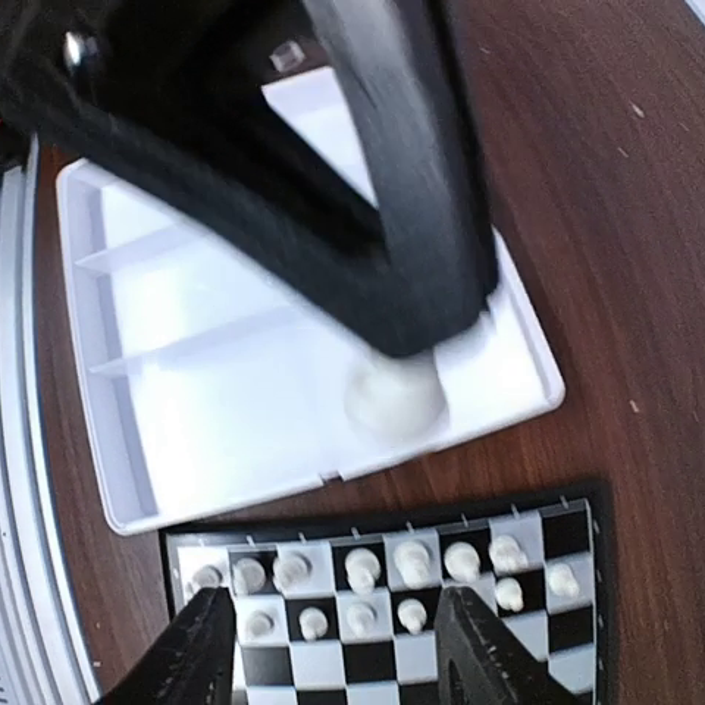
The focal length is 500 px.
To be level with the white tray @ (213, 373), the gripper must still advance 22 cm.
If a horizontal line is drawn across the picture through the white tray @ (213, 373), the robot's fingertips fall below it.
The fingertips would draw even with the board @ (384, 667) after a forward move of 10 cm.
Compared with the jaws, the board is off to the right.
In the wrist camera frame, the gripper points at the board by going down.
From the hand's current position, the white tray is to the left.
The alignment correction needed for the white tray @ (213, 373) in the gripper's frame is 8 cm to the left and 6 cm down.
